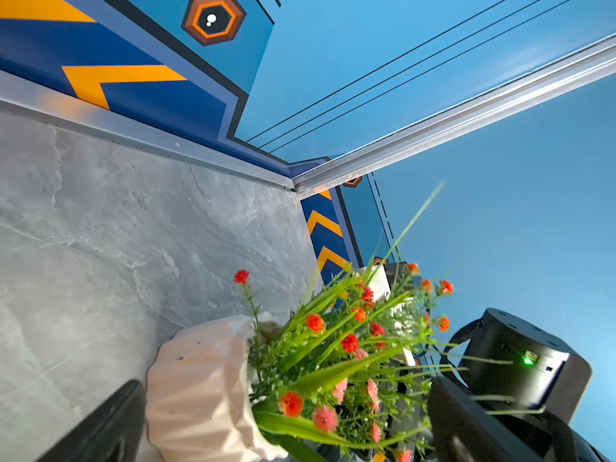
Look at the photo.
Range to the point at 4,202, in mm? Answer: 151mm
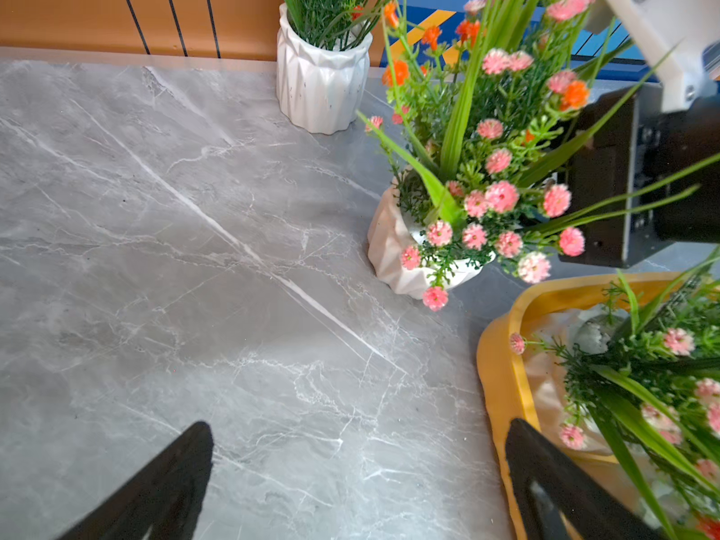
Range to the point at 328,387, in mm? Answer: 233mm
